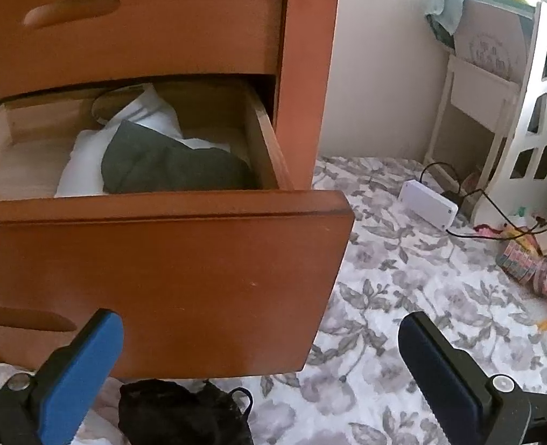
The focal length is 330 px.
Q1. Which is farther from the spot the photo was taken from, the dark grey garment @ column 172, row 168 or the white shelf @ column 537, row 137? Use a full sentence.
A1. Between the dark grey garment @ column 172, row 168 and the white shelf @ column 537, row 137, the more distant from the lens is the white shelf.

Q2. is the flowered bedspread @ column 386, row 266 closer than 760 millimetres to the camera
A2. yes

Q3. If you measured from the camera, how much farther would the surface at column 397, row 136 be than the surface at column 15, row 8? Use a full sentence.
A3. The depth offset of the surface at column 397, row 136 relative to the surface at column 15, row 8 is 560 millimetres.

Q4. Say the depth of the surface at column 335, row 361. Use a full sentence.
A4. From the look of it, the surface at column 335, row 361 is 350 millimetres from the camera.

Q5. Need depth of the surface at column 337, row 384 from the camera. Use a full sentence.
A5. In this image, the depth of the surface at column 337, row 384 is roughly 328 millimetres.

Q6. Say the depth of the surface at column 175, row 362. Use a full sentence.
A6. The range from the camera to the surface at column 175, row 362 is 188 millimetres.

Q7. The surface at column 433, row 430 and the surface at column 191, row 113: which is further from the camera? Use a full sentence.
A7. Checking the surface at column 433, row 430 against the surface at column 191, row 113, the farther from the camera turns out to be the surface at column 191, row 113.

